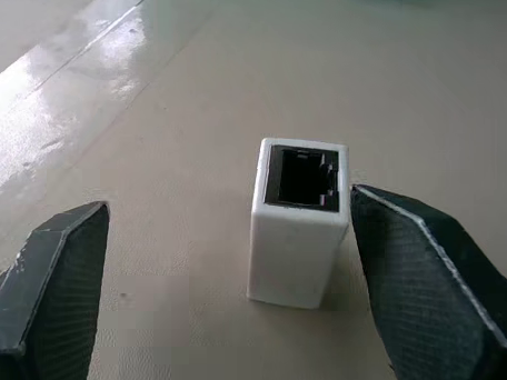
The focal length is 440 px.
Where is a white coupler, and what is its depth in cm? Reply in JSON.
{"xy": [300, 221], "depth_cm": 7.9}
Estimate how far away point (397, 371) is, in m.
0.078
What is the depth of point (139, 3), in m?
0.211
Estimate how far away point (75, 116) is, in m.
0.158
